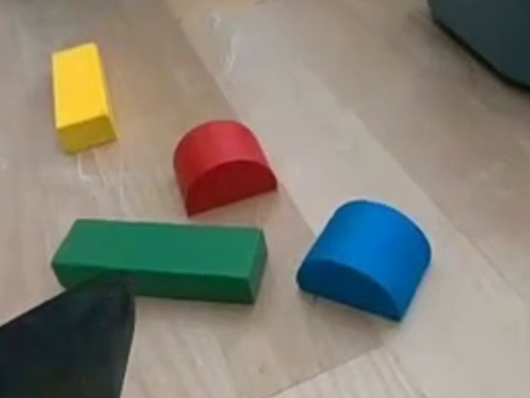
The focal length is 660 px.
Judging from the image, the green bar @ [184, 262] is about 8cm long.
